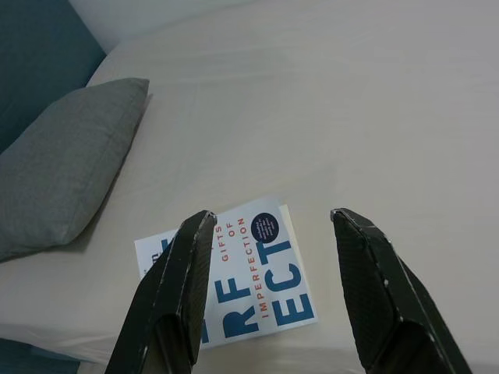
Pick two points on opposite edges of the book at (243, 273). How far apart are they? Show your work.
Real size ≈ 14.4 cm
Edges: (227, 211), (260, 335)
Apparent size = √((260 - 227)² + (335 - 211)²) = 128 px
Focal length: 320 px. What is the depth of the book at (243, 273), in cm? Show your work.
Distance = focal length · real size / apparent size = 320 · 14.4 / 128 = 36.0 cm
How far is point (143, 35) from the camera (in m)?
0.913
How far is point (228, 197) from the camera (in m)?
0.462
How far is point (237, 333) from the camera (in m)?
0.344
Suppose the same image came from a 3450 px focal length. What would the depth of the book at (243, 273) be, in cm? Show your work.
Distance = focal length · real size / apparent size = 3450 · 14.4 / 128 = 388.1 cm
